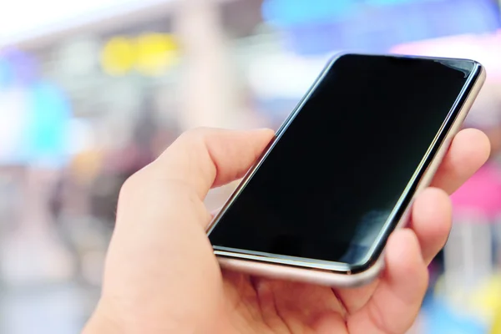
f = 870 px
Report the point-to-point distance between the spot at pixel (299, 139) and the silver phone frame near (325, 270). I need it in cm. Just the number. 8.3
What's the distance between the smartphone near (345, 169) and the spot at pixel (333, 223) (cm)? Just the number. 3.0
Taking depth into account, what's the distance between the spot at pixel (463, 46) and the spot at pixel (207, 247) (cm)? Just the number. 26.1
